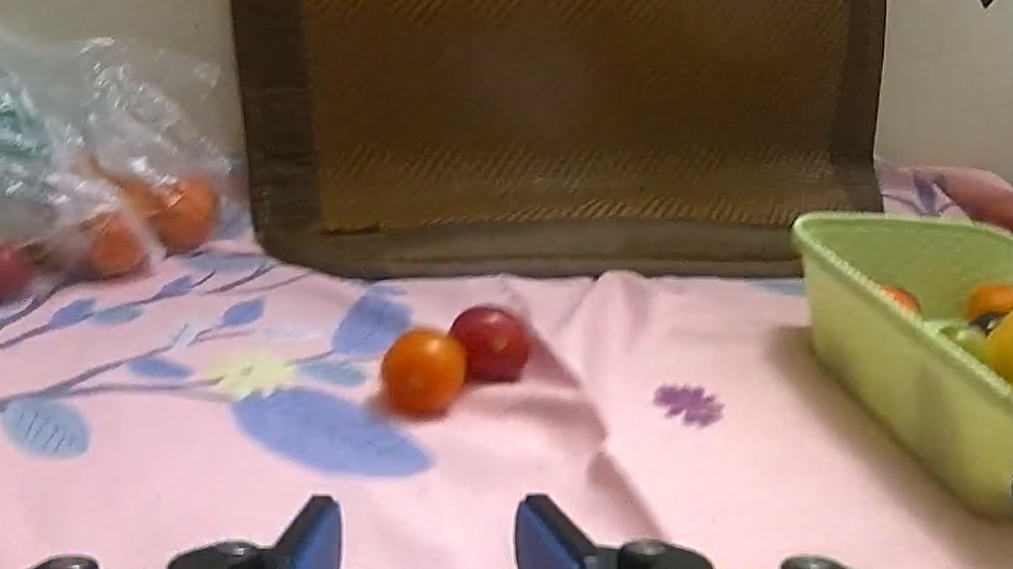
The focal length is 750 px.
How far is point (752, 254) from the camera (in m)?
0.390
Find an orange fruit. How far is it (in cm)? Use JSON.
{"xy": [422, 373], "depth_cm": 24.5}
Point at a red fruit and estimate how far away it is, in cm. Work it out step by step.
Position in the image: (490, 342)
Endpoints: (479, 305), (509, 381)
Apparent span = sqrt((509 - 479)^2 + (381 - 305)^2) = 82 px
True span ≈ 2.9 cm
Distance from the camera = focal length * true span / apparent span = 750 * 2.9 / 82 = 26.5 cm
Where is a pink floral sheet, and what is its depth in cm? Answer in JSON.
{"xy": [120, 453], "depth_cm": 22.7}
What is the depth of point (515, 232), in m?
0.385
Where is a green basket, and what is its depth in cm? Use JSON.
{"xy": [916, 393], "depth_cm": 22.8}
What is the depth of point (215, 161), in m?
0.395
